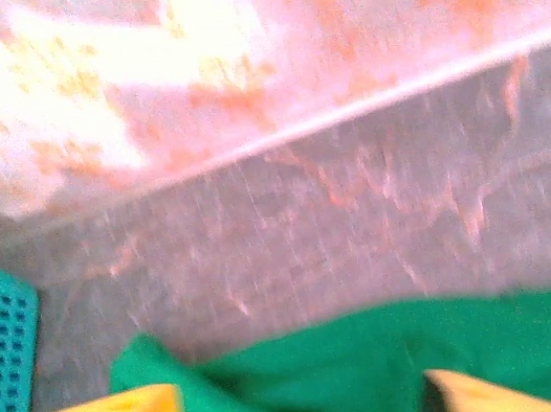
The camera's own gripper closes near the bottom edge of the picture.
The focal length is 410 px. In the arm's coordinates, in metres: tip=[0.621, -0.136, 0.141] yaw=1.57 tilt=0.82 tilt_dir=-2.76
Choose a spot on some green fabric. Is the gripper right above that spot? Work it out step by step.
Green fabric: at (310, 409)
Going straight down, the gripper lands at: (393, 377)
Error right in the image ≈ -0.043 m
Error up in the image ≈ -0.015 m
Image right, in the arm's axes = (cos(yaw), sin(yaw)) = (cos(1.57), sin(1.57)) = (0.001, 1.000)
Image up, in the arm's axes = (-sin(yaw), cos(yaw)) = (-1.000, 0.001)
Move = error right × image right + error up × image up = -0.043 × (0.001, 1.000) + (-0.015) × (-1.000, 0.001) = (0.015, -0.043) m
New position = tip + move = (0.621, -0.136) + (0.015, -0.043) = (0.636, -0.179) m
Distance to move = √(0.015² + (-0.043)²) = 0.046 m
Lined up (within 0.02 m)? 0.046 ≥ 0.02, so no
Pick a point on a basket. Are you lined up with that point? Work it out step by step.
Basket: at (0, 304)
Going straight down, the gripper lands at: (393, 377)
Error right in the image ≈ -0.266 m
Error up in the image ≈ 0.049 m
Image right, in the arm's axes = (cos(yaw), sin(yaw)) = (cos(1.57), sin(1.57)) = (0.001, 1.000)
Image up, in the arm's axes = (-sin(yaw), cos(yaw)) = (-1.000, 0.001)
Move = error right × image right + error up × image up = -0.266 × (0.001, 1.000) + 0.049 × (-1.000, 0.001) = (-0.049, -0.266) m
New position = tip + move = (0.621, -0.136) + (-0.049, -0.266) = (0.572, -0.402) m
Distance to move = √((-0.049)² + (-0.266)²) = 0.270 m
Lined up (within 0.02 m)? 0.270 ≥ 0.02, so no
